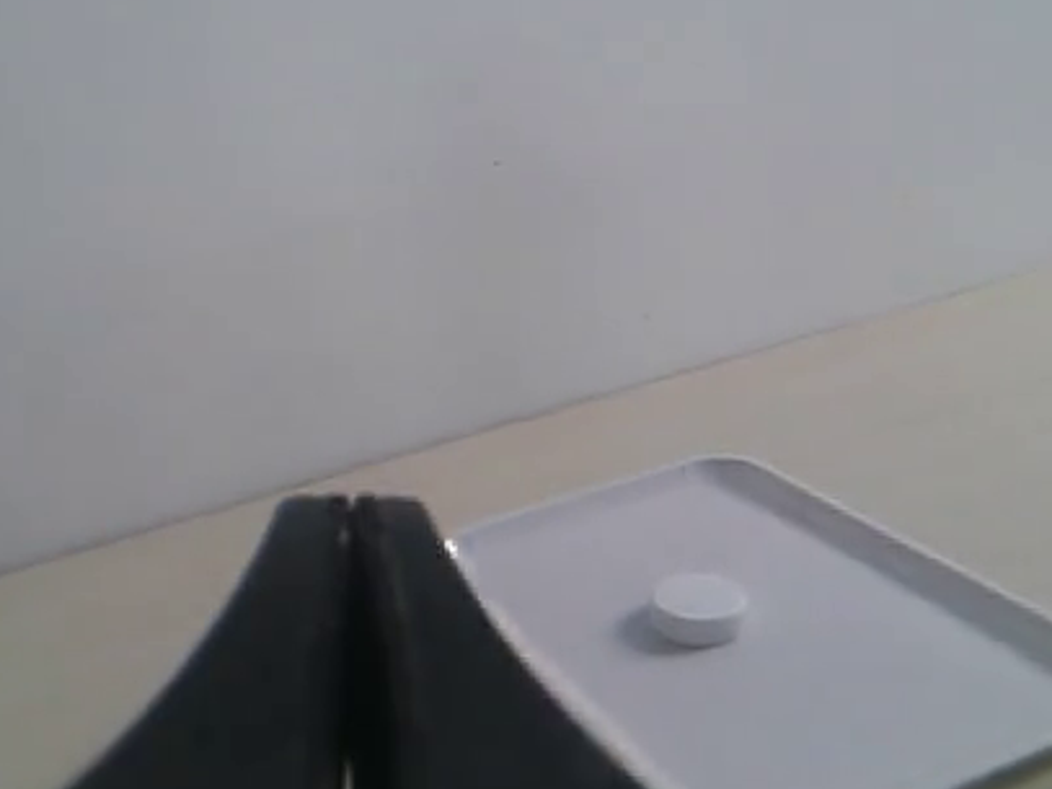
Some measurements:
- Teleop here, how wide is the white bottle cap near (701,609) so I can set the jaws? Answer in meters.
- ~0.039 meters
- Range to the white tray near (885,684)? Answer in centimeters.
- ~50.9 centimeters
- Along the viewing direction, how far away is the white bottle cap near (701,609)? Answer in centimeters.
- ~55.9 centimeters
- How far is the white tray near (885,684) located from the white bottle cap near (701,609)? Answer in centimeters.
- ~7.9 centimeters
